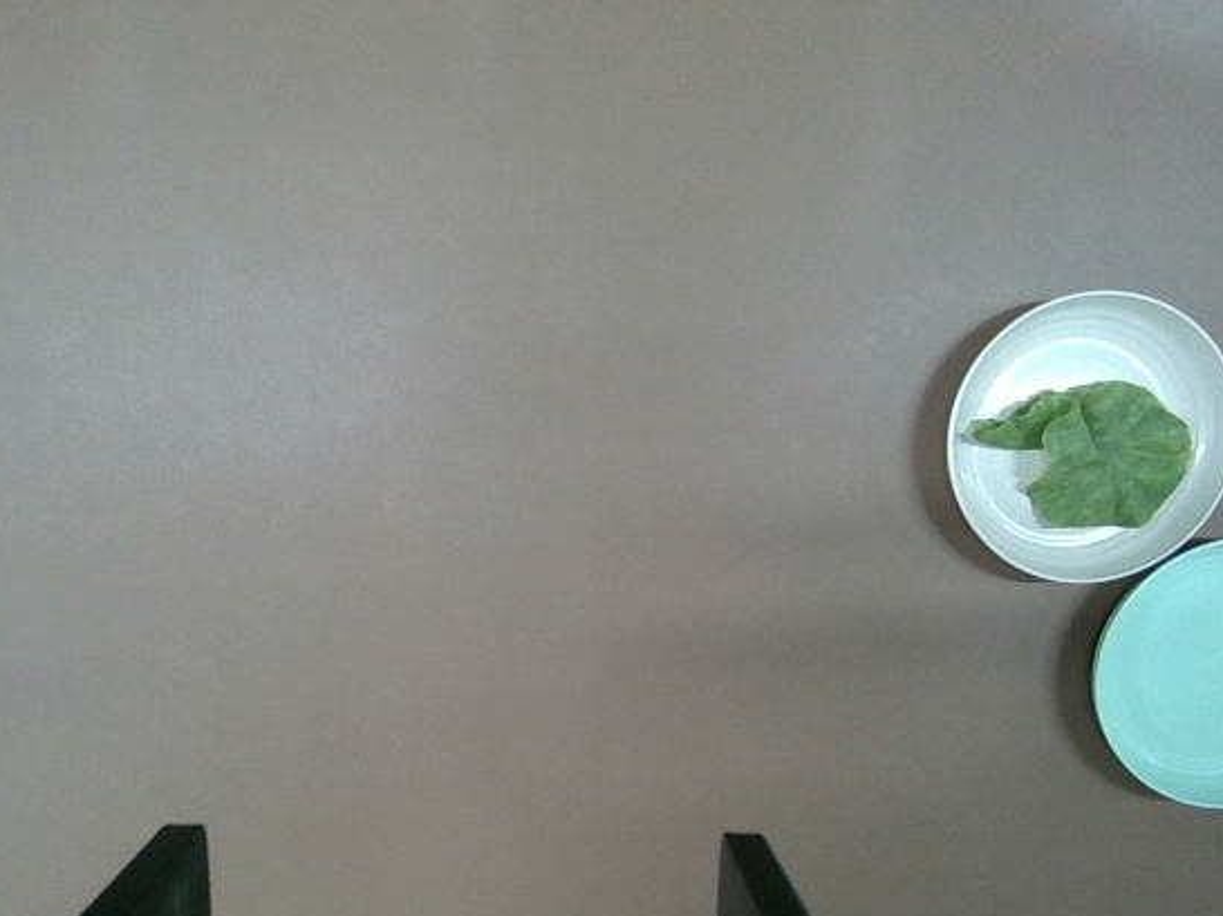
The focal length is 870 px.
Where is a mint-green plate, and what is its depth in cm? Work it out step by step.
Pixel: (1174, 675)
Edge pixels: (1160, 567), (1160, 793)
Size in pixels = 793 − 567 = 226 px
Actual size ≈ 16.6 cm
Depth = focal length × actual size / size in pixels = 870 × 16.6 / 226 = 63.9 cm
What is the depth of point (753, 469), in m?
0.618
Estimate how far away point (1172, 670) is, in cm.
62.3
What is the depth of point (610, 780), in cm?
65.3
